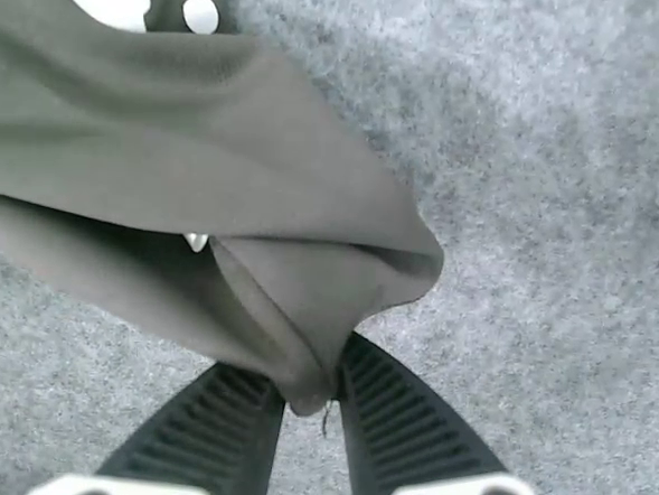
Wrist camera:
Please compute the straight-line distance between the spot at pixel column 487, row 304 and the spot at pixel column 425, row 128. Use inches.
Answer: About 2.9 inches, straight-line.
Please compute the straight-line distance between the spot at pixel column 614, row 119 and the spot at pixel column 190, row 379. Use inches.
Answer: About 7.5 inches, straight-line.
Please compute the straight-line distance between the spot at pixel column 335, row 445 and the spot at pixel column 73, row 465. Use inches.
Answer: About 4.7 inches, straight-line.
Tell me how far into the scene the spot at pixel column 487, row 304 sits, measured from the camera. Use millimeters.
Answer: Maybe 198 millimeters.
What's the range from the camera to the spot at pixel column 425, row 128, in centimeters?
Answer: The spot at pixel column 425, row 128 sits about 17.3 centimeters away.
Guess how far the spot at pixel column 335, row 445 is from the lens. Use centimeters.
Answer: Its depth is about 22.7 centimeters.
